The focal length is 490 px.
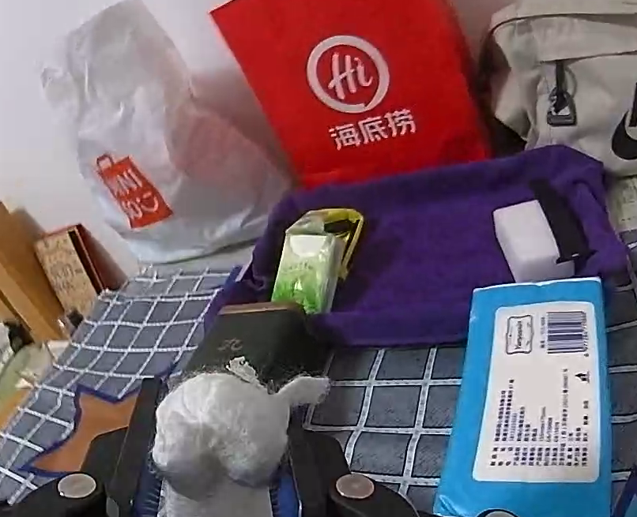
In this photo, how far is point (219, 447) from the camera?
0.089 m

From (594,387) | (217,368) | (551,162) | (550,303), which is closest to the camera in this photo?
(594,387)

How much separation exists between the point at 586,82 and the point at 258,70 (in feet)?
1.123

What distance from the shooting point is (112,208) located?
1.938 feet

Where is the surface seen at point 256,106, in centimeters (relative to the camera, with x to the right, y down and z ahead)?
(-8.0, -21.0, 64.9)

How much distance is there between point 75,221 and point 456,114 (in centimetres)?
77.7

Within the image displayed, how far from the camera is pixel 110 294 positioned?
0.605m

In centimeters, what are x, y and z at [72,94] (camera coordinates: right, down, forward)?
(-26.7, -18.8, 47.1)

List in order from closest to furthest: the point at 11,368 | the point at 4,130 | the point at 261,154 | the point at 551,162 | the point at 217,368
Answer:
the point at 217,368 < the point at 551,162 < the point at 261,154 < the point at 4,130 < the point at 11,368

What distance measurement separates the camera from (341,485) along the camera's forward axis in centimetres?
7.9

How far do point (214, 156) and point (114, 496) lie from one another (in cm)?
49.9

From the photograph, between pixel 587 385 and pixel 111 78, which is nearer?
pixel 587 385

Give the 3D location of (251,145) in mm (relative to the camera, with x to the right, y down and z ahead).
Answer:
(-78, -137, 577)

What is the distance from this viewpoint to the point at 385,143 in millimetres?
512

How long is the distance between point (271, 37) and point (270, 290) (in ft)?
0.854

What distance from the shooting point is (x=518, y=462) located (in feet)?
0.675

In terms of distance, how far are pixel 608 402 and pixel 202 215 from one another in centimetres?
46.6

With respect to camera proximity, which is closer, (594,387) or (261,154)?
(594,387)

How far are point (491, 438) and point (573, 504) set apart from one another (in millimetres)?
57

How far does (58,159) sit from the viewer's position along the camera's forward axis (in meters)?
0.812

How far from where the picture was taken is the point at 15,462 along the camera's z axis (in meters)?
0.392

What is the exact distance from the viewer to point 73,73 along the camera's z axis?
0.450 metres

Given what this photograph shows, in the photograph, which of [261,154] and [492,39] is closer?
[492,39]
